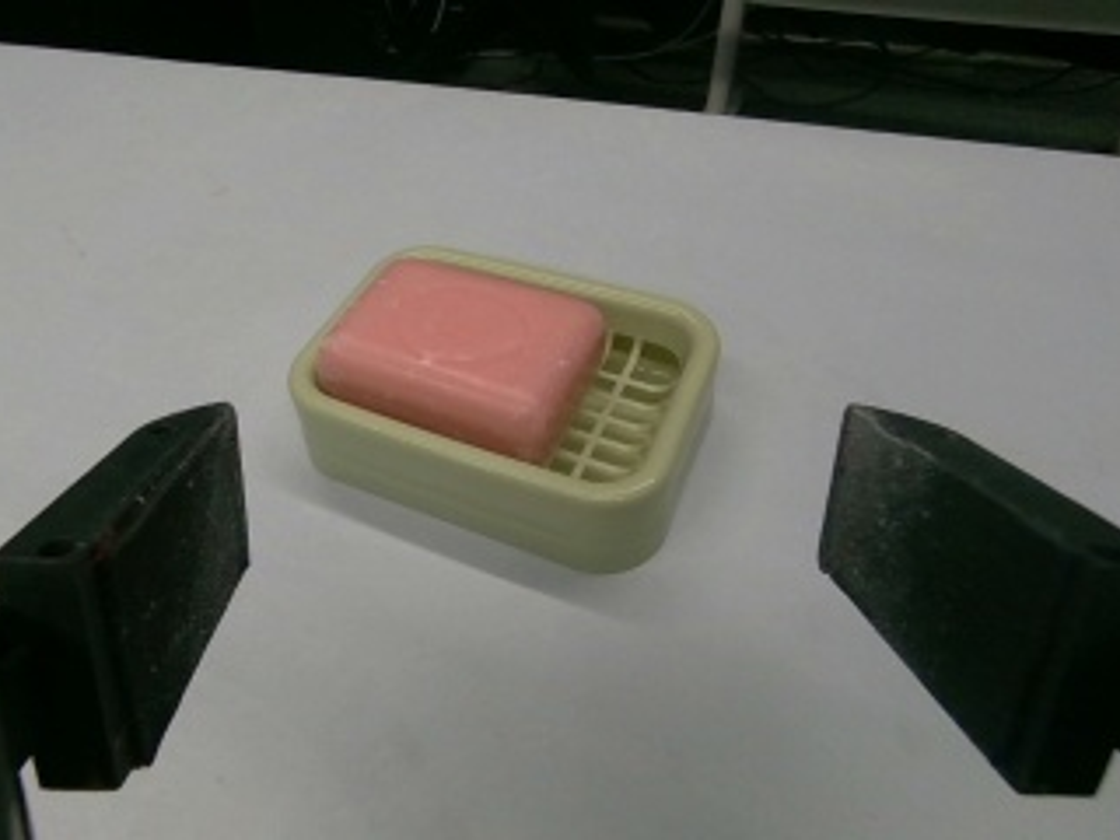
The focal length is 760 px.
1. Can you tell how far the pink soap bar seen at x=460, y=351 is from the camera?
About 22.2 centimeters
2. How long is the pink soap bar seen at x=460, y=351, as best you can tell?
About 7.6 centimeters
